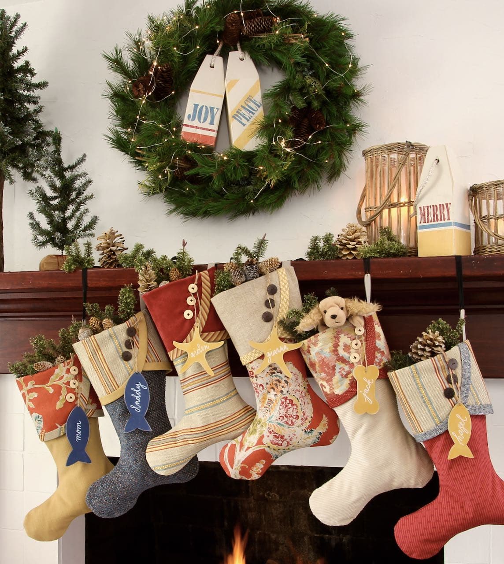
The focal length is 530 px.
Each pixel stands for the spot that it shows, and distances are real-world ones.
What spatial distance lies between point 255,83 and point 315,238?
53cm

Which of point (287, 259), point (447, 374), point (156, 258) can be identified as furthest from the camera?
point (287, 259)

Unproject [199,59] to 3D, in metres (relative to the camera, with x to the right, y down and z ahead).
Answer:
(-0.15, -0.64, 1.51)

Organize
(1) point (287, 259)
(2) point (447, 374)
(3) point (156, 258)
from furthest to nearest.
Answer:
(1) point (287, 259)
(3) point (156, 258)
(2) point (447, 374)

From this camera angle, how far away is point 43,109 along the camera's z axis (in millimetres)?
1710

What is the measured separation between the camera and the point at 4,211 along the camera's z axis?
175cm

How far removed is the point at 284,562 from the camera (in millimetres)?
1629

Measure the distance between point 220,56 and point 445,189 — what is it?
773 millimetres

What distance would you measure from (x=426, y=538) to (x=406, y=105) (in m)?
1.05

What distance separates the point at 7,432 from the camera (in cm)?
159

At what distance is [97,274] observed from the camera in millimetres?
1339

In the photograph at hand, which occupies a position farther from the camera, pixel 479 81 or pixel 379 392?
pixel 479 81

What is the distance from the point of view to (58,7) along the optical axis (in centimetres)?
171

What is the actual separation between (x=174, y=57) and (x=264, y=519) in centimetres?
141

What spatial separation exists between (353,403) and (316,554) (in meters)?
0.76

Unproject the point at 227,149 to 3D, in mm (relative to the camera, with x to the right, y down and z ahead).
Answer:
(-68, -374, 1484)

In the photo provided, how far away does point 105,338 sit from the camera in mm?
1266

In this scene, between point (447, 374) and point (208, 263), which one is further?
point (208, 263)

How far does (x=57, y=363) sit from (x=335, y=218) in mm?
833

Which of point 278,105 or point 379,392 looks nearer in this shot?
point 379,392

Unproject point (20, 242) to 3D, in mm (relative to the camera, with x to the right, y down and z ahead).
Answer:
(-768, -131, 1740)

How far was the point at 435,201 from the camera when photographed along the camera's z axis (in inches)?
46.1

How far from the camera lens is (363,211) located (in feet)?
4.65
